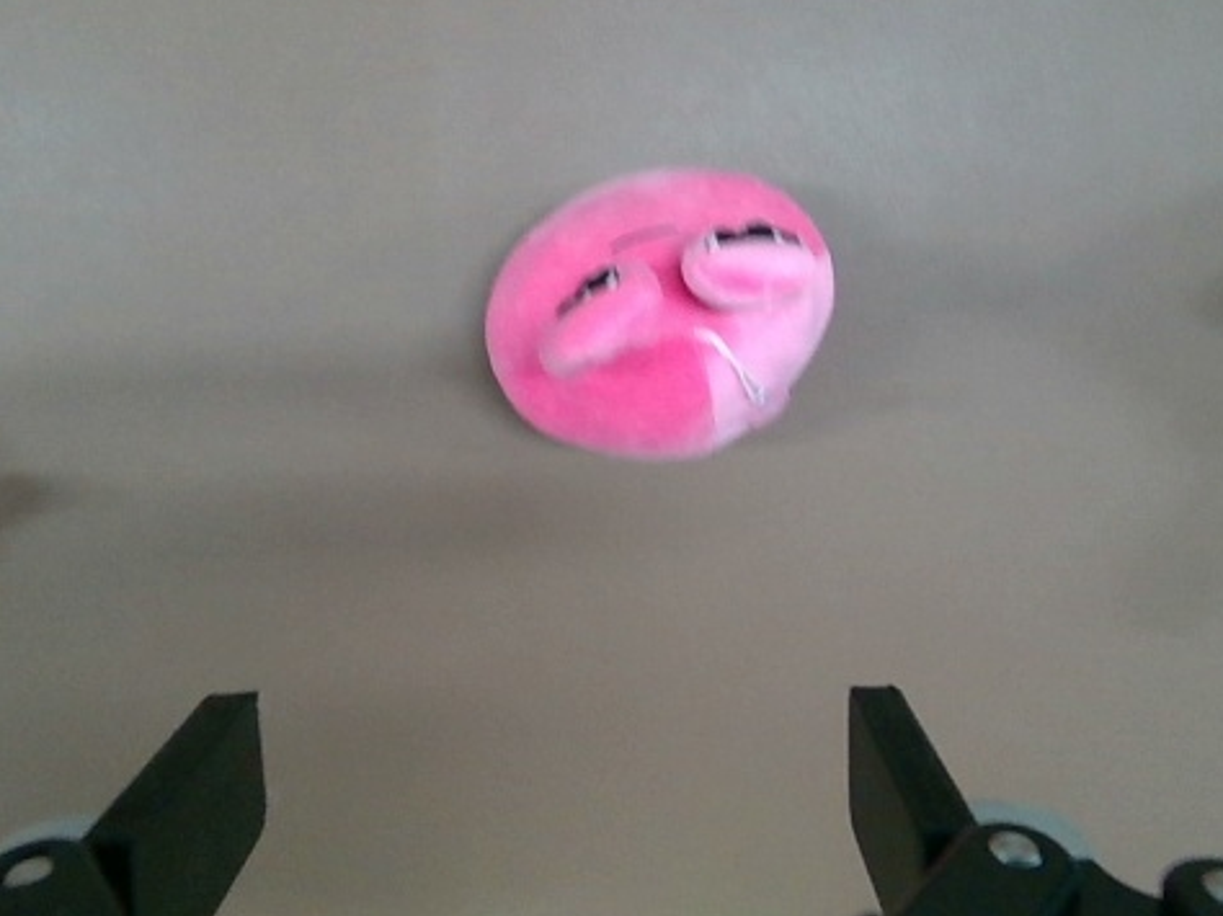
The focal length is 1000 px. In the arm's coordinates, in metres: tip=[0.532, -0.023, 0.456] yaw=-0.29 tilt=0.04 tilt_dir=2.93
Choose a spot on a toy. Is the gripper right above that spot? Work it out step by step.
Toy: pixel (643, 336)
Going straight down, the gripper lands at: (629, 349)
Offset right in the picture ~ 0.011 m
Offset up in the picture ~ 0.022 m
Picture right, in the arm's axes = (cos(yaw), sin(yaw)) = (cos(-0.29), sin(-0.29)) = (0.958, -0.286)
Picture up, in the arm's axes = (-sin(yaw), cos(yaw)) = (0.286, 0.958)
Move = offset right * picture right + offset up * picture up = 0.011 * (0.958, -0.286) + 0.022 * (0.286, 0.958) = (0.017, 0.018) m
Goal = tip + move = (0.532, -0.023) + (0.017, 0.018) = (0.549, -0.005) m
Distance to move = sqrt(0.017**2 + 0.018**2) = 0.025 m
Lined up (within 0.02 m)? 0.025 >= 0.02, so no
